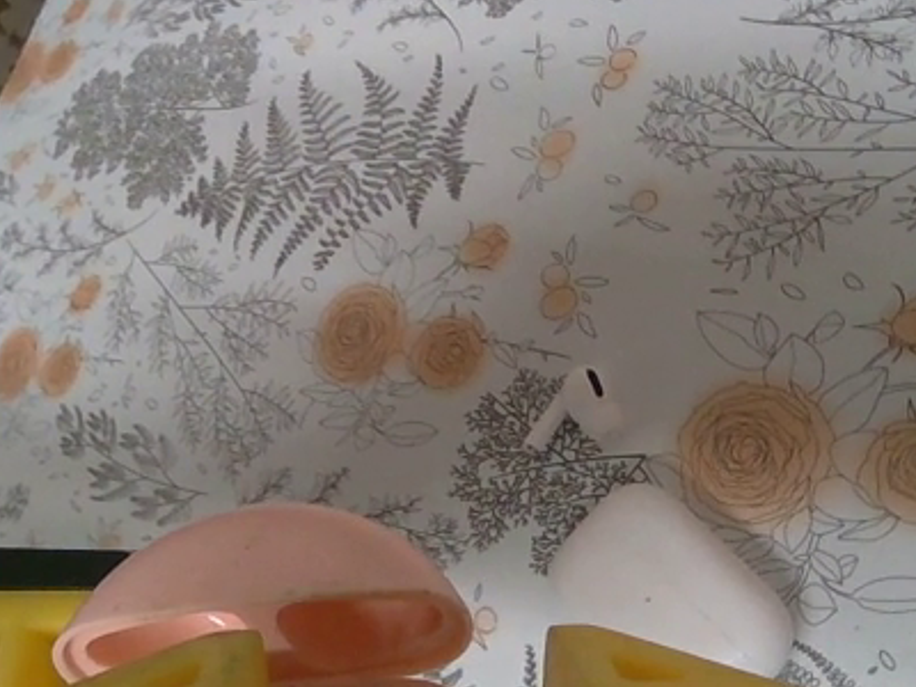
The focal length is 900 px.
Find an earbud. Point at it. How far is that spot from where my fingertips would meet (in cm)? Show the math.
Where the fingertips would meet: at (405, 669), depth ≈ 9.3 cm
Earbud: at (582, 399), depth ≈ 26.2 cm
Forward = object depth − fingertip depth = 26.2 − 9.3 = 16.9 cm
Right of the fingertips ≈ 5.4 cm
Down from the fingertips ≈ -1.5 cm
Distance = √(forward² + right² + down²) = √(16.9² + 5.4² + (-1.5)²) = 17.8 cm
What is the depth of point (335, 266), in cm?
35.4
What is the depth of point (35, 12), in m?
0.675
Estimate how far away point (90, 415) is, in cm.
40.5
